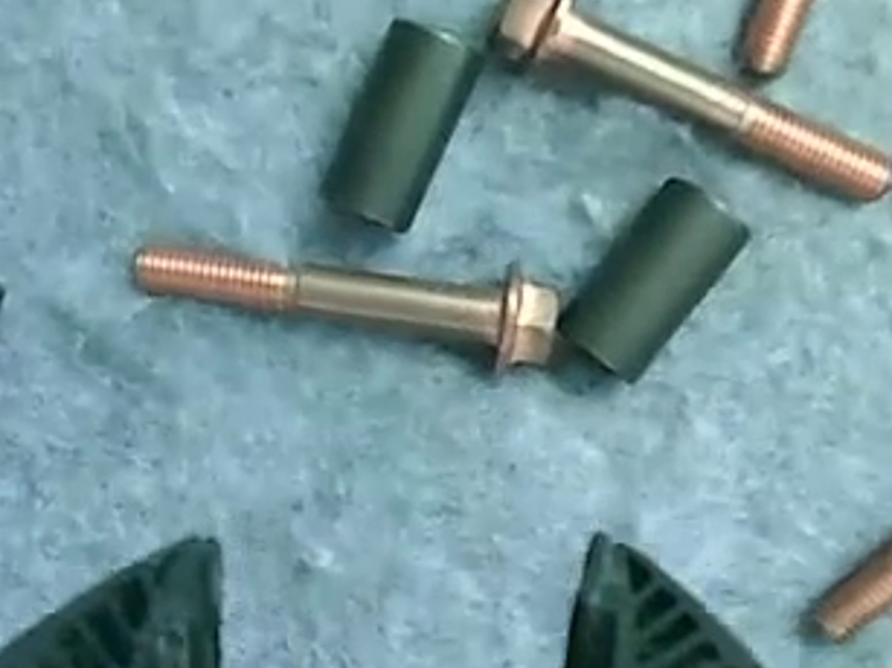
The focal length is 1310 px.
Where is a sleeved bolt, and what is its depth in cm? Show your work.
Location: (509, 318)
Edges: (205, 300), (553, 322)
Apparent span = √((553 − 205)² + (322 − 300)²) = 349 px
Physical span ≈ 6.2 cm
Distance = focal length × physical span ÷ apparent span = 1310 × 6.2 ÷ 349 = 23.3 cm
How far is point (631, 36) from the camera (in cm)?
22.7
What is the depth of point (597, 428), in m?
0.240
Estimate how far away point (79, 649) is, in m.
0.110
